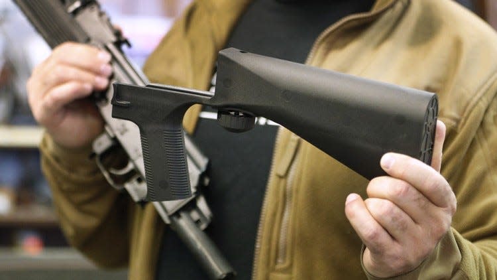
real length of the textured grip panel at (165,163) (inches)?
around 3.4 in

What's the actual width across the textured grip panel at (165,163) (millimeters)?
Something like 47 mm.

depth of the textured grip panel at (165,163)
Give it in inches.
39.0 in or so.

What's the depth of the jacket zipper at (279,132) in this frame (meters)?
Approximately 1.087 m.

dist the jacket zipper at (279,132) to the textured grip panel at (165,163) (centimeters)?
Roughly 17.0 cm.

